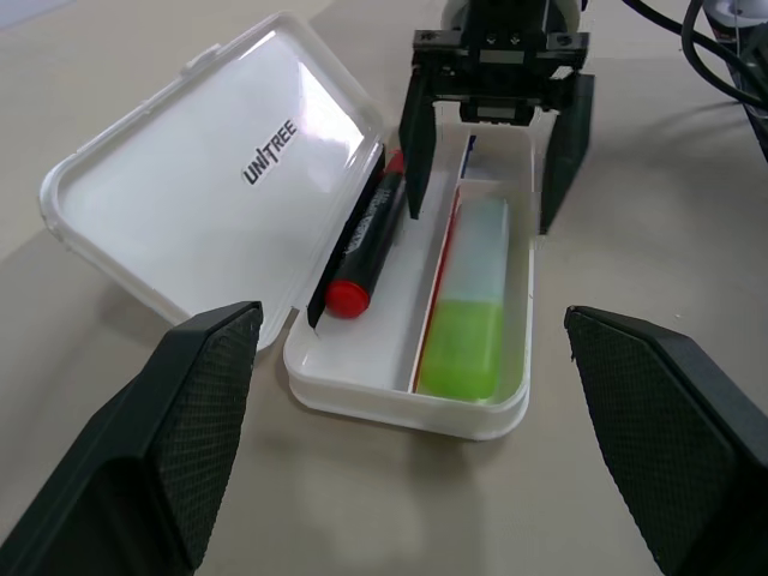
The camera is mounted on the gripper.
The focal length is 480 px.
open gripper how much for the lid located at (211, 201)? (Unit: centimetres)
9.4 cm.
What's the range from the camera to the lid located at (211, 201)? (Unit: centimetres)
18.3 cm.
